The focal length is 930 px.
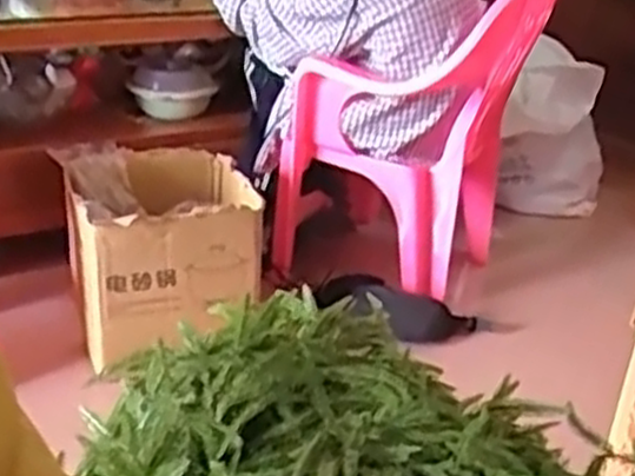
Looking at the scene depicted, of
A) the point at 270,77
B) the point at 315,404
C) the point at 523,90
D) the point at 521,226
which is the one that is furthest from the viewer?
the point at 521,226

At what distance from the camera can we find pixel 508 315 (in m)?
1.874

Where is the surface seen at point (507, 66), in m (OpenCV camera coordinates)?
(0.344, -0.310, 1.691)

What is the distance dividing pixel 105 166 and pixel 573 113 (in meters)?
1.205

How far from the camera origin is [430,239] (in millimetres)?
1781

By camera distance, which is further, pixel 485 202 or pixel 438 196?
pixel 485 202

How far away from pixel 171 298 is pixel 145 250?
9.4 centimetres

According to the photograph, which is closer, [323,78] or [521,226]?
[323,78]

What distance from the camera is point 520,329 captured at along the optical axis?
1780 millimetres

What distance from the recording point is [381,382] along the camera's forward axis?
0.655 meters

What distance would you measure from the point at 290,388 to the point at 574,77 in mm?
1840

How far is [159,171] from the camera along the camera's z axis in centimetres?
175.5

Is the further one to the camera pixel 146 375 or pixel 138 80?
pixel 138 80

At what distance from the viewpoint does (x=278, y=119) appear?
1841 millimetres

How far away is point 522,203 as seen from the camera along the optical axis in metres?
2.396

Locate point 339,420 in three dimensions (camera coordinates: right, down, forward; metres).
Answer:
(0.015, 0.125, 0.638)

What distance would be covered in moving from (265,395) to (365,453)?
0.089 m

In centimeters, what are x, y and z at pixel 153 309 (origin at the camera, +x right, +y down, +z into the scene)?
(-27.1, 11.9, 155.9)

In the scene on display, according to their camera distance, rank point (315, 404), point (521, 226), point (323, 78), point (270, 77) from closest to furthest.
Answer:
point (315, 404) → point (323, 78) → point (270, 77) → point (521, 226)

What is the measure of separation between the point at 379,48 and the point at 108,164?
0.532 metres

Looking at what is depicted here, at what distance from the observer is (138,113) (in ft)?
6.701

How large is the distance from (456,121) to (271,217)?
0.438 meters

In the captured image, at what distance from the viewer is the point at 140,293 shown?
155.2cm
